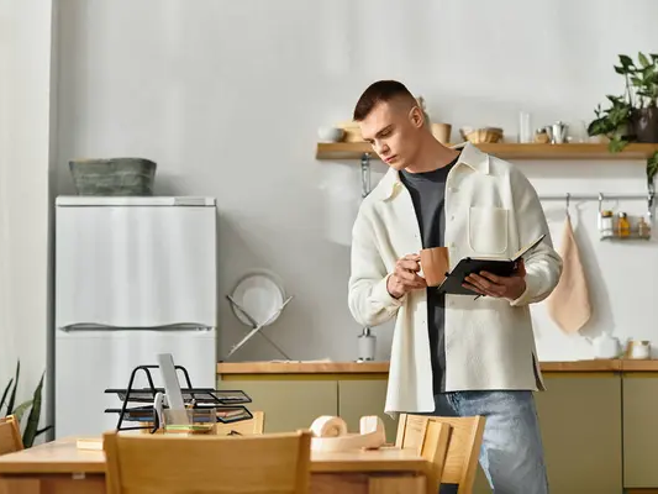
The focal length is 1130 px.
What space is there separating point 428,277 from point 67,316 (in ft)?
8.42

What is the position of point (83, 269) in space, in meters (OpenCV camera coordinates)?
(-1.13, 0.10, 5.15)

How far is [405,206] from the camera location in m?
3.31

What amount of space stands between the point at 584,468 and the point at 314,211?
5.95 ft

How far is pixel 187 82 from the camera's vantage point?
575 cm

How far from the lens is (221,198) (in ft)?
18.7

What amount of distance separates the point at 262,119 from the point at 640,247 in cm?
203

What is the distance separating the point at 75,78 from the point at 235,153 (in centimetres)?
90

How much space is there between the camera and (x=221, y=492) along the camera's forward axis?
1.95 m

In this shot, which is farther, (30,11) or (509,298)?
(30,11)

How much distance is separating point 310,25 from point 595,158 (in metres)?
1.61

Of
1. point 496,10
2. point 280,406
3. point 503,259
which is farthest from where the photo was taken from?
point 496,10

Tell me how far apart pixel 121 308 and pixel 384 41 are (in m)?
1.94

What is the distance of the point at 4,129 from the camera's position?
17.9 ft

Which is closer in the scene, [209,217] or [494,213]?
[494,213]

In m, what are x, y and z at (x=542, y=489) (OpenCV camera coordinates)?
(0.56, 0.64, 2.97)

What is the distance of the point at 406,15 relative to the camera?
5.82m

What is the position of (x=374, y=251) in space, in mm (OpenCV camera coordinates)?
(137, 13, 3392)

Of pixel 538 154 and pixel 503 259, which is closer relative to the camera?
pixel 503 259

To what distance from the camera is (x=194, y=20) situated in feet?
19.0

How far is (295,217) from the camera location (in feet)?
18.7

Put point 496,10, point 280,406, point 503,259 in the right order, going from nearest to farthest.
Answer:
1. point 503,259
2. point 280,406
3. point 496,10

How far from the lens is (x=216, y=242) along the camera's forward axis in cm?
525
